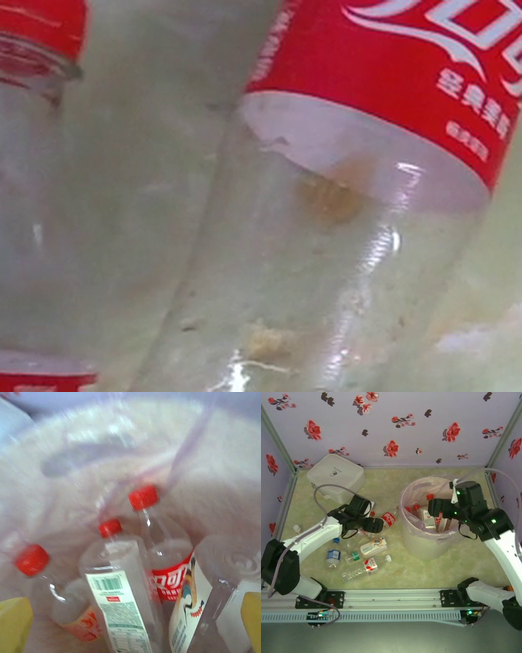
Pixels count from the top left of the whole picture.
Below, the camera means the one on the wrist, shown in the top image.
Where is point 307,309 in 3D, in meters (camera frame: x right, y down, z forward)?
(0.009, 0.023, 0.155)

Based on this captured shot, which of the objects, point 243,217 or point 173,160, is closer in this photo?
point 243,217

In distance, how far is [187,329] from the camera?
0.528ft

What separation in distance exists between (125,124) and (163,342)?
6.6 centimetres

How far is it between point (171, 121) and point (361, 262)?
0.245ft

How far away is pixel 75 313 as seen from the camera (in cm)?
17.8

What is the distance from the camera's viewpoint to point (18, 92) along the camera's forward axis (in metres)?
0.164

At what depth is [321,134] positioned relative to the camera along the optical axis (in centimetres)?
15.6

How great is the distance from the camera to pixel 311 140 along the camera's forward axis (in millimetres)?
158

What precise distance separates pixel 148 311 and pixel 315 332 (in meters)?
0.060

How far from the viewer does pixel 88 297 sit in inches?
7.70

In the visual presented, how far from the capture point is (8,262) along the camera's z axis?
5.94 inches

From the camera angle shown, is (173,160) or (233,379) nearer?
(233,379)

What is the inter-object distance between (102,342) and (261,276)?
0.059 metres

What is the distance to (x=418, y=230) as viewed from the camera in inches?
6.27

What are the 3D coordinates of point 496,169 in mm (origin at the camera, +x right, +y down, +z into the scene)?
(51, -6, 166)

